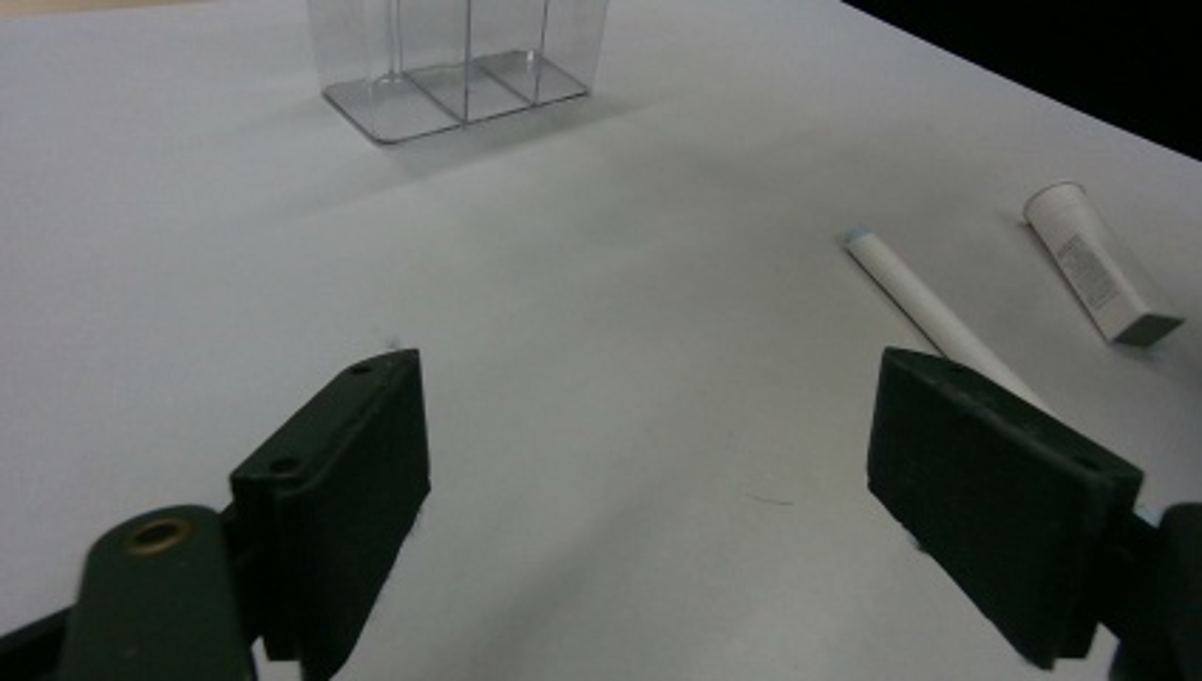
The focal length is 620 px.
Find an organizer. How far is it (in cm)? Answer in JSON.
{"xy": [432, 63], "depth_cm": 25.1}
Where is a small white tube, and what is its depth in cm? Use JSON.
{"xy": [917, 299], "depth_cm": 24.1}
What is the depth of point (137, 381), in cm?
16.7
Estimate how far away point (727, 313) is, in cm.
22.9
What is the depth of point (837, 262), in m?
0.265
